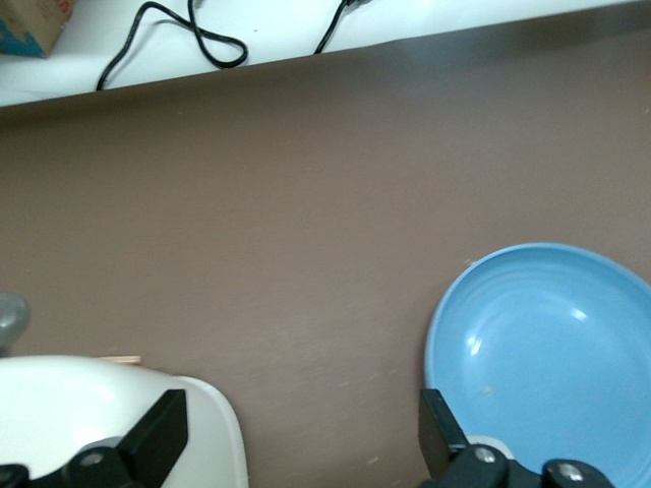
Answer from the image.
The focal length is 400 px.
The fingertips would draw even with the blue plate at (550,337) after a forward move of 13 cm.
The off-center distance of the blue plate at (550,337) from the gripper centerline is 18 cm to the right.
